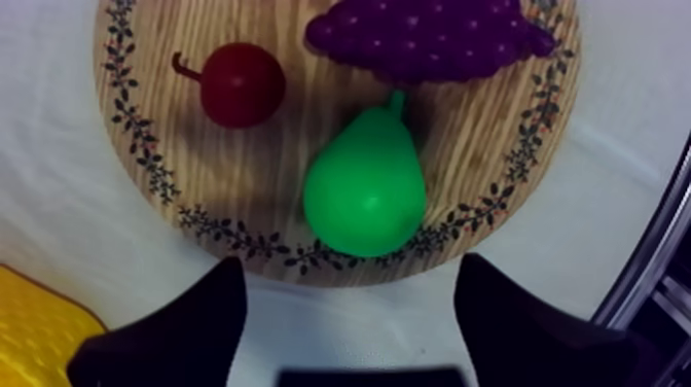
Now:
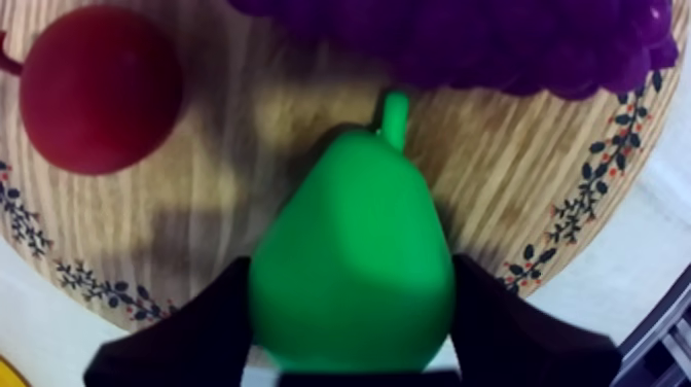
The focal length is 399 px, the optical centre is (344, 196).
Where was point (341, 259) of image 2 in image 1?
[368, 156]
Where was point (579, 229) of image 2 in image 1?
[527, 171]
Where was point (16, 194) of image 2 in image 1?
[159, 158]
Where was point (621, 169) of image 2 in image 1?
[548, 127]
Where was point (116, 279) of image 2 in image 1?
[223, 217]
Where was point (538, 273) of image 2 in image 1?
[504, 205]
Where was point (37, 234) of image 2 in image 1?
[169, 186]
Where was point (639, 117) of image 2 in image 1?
[553, 92]
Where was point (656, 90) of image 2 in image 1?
[563, 72]
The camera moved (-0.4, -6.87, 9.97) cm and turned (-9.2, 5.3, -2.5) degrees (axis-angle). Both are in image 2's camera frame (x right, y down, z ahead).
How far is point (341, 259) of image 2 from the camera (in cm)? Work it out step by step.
Same point in image 1: (368, 156)
Lens distortion: small
Without the rotation = (368, 156) rotated by (9.2, -5.3, 2.5) degrees = (334, 90)
Shift in y = 90 - 259 = -169 px
Pixels from centre = 90 - 196 = -106 px
Depth = (focal length · move down - pixels from centre · move ahead) / shift = (399 · (-6.87) - (-106) · 9.97) / (-169) = (-2741.13 - (-1056.82)) / (-169) = -1684.31 / (-169) = 10.0 cm
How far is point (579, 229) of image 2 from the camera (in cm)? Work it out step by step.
Same point in image 1: (527, 171)
Lens distortion: too large to triangulate
Depth by eye ≈ 15.9 cm
